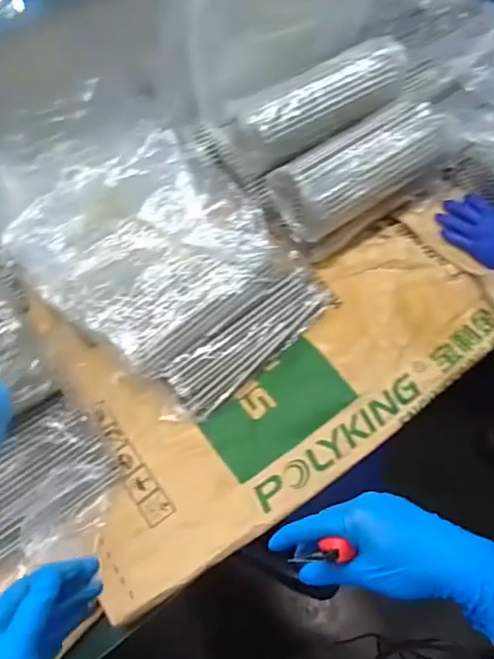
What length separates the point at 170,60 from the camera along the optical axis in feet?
2.417

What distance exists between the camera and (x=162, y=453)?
0.689m

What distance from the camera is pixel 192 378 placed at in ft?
2.302

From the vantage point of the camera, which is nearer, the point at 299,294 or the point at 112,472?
the point at 112,472

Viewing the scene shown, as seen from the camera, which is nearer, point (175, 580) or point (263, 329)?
point (175, 580)

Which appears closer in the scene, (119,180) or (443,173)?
(119,180)

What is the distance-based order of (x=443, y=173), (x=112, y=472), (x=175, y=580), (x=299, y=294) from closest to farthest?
(x=175, y=580), (x=112, y=472), (x=299, y=294), (x=443, y=173)

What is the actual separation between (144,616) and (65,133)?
24.06 inches

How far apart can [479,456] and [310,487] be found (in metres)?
0.904

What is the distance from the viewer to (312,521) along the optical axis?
1.399 ft

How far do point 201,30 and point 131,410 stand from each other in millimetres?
489

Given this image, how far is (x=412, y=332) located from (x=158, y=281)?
355 millimetres

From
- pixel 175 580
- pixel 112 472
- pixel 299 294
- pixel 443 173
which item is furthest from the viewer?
pixel 443 173

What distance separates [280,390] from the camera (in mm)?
715

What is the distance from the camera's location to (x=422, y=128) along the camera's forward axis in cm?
77.5

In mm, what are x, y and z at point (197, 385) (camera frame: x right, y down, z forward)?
(-61, 69, 704)

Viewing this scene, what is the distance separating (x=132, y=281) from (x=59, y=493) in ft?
0.870

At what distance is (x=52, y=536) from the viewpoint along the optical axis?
2.021ft

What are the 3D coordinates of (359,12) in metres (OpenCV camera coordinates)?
(0.163, -0.456, 0.798)

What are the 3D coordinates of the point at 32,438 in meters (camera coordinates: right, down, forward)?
(-0.242, 0.123, 0.645)

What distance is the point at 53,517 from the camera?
623 millimetres

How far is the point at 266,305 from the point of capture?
74.8cm

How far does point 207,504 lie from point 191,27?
0.582 metres
